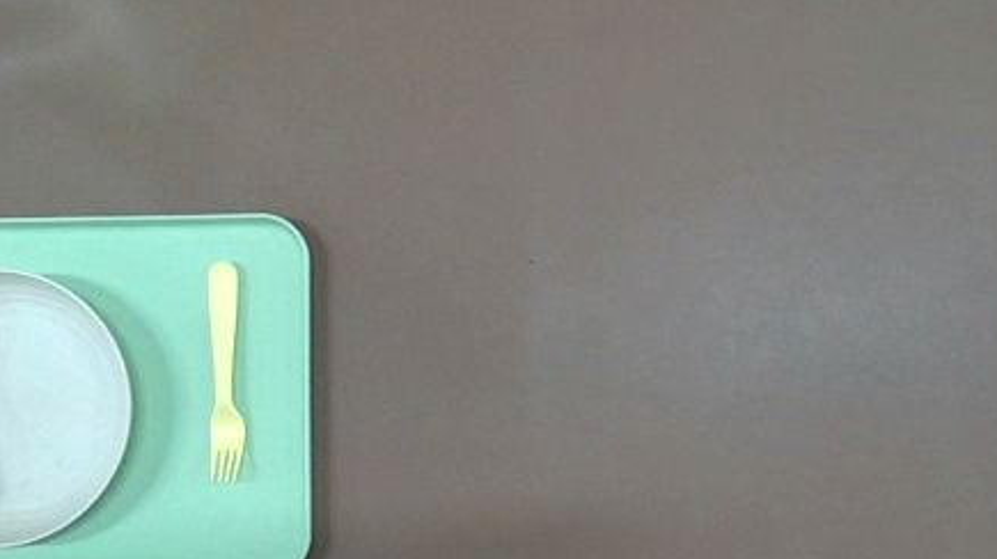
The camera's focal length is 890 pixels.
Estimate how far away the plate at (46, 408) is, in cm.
64.7
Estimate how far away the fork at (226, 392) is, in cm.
64.3
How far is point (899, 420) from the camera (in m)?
0.625
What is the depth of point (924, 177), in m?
0.628
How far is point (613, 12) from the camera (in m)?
0.638
